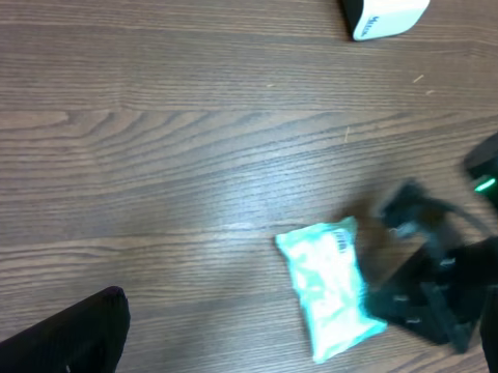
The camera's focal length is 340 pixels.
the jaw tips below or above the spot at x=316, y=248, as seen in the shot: Below.
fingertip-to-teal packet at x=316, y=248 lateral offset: Right by 2 cm.
